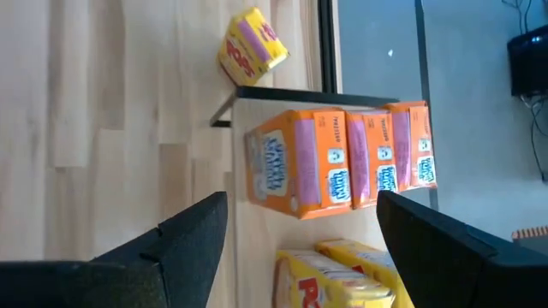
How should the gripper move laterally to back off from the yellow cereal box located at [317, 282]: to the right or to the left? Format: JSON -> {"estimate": "left"}
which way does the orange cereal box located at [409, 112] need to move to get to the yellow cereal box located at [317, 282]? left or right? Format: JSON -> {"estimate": "left"}
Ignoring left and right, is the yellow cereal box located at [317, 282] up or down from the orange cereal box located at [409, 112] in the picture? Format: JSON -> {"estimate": "down"}
